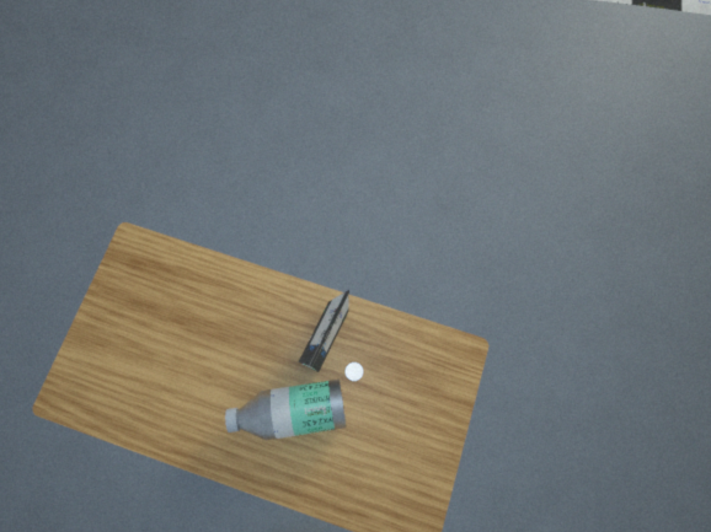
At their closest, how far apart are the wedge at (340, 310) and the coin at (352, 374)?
1.3 inches
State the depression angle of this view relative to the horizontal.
76 deg
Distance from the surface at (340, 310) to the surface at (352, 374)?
6.2 inches
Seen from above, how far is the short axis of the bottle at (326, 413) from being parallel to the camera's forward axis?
9 deg
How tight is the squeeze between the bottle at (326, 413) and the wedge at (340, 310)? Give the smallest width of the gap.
0.5 inches
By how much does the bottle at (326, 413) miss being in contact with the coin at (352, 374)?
0.7 inches
